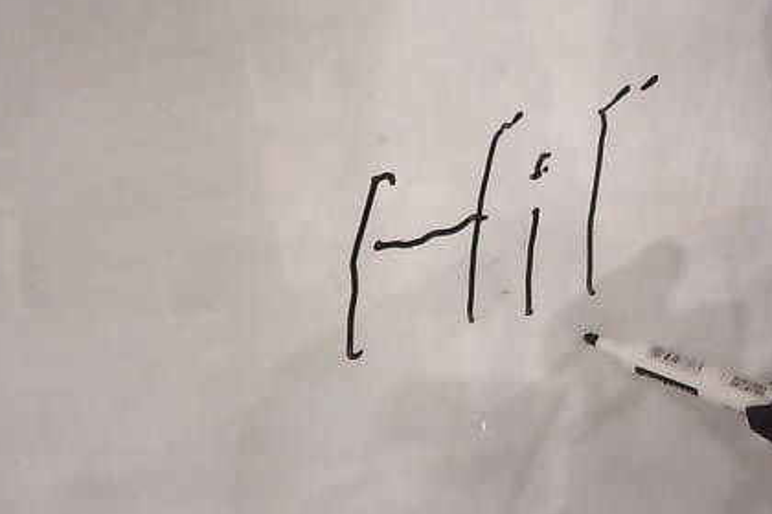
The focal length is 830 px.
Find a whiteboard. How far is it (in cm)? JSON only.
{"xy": [114, 78], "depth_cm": 26.9}
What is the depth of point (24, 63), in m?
0.258
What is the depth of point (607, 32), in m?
0.342
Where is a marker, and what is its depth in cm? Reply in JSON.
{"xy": [690, 375], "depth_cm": 34.6}
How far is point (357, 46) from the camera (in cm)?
30.0
